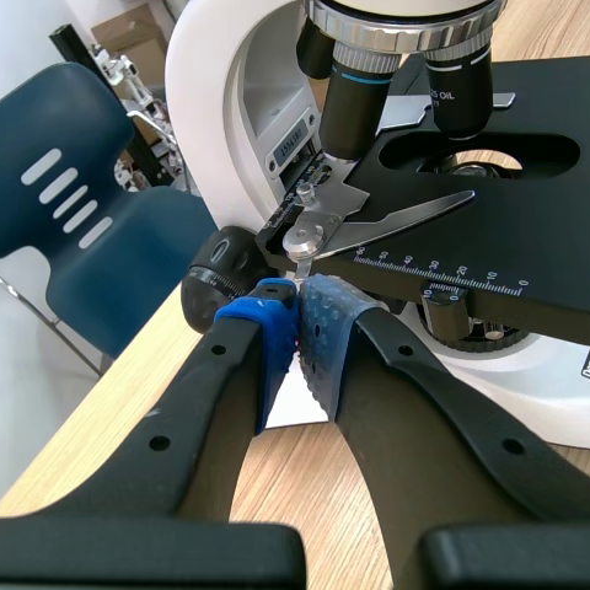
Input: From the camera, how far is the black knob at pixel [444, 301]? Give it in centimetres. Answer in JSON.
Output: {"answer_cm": 16.2}
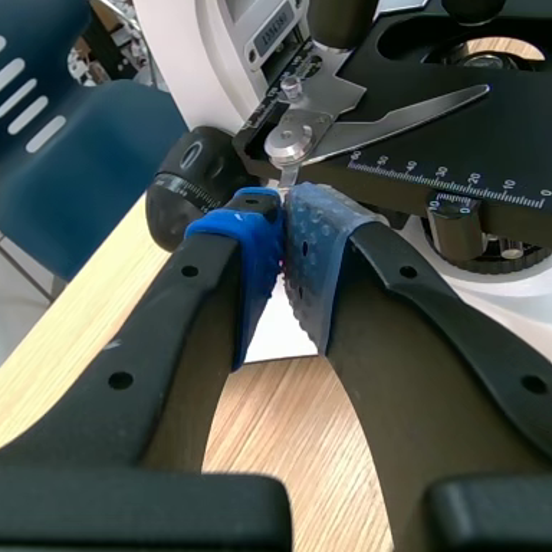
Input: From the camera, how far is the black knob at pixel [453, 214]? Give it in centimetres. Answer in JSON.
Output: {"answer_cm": 16.2}
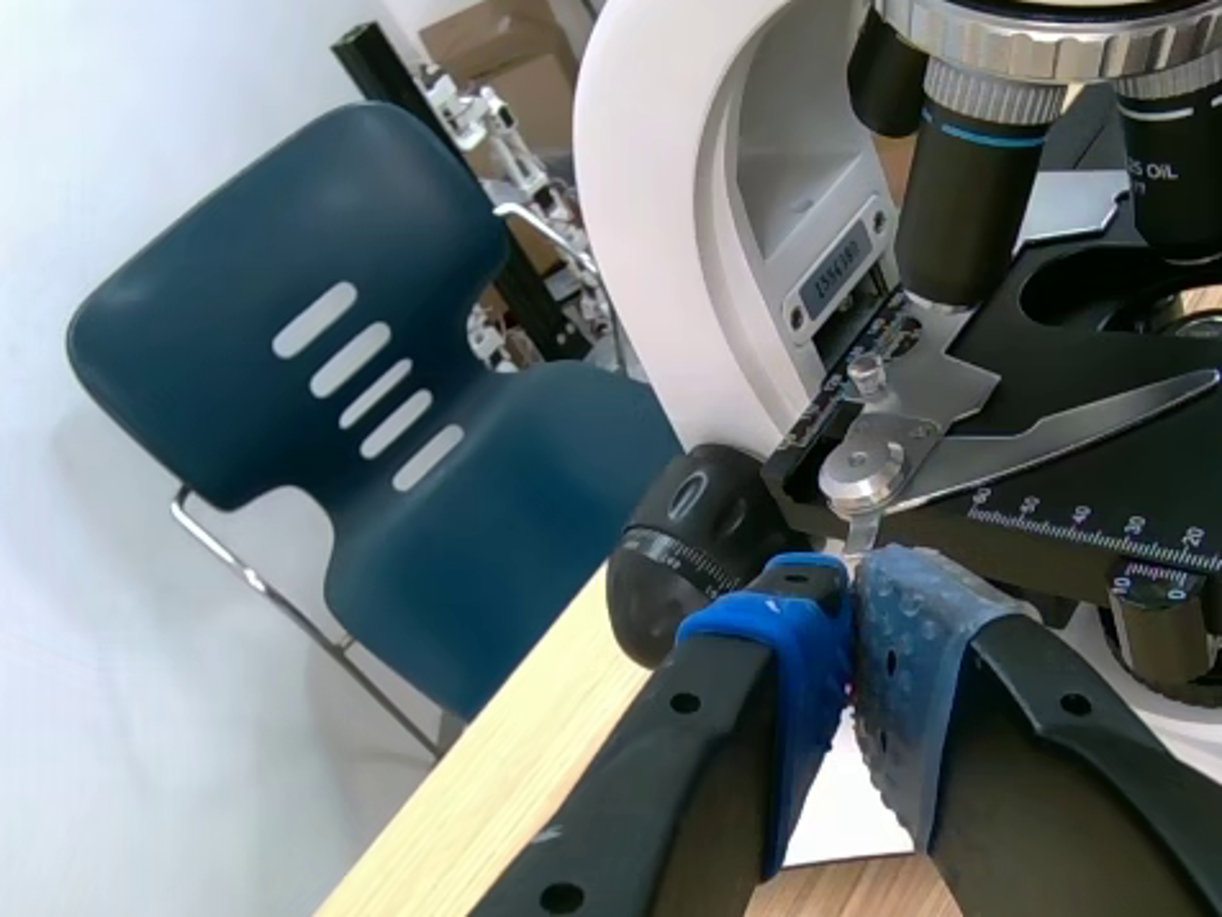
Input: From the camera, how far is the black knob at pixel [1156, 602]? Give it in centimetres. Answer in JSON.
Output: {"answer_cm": 16.2}
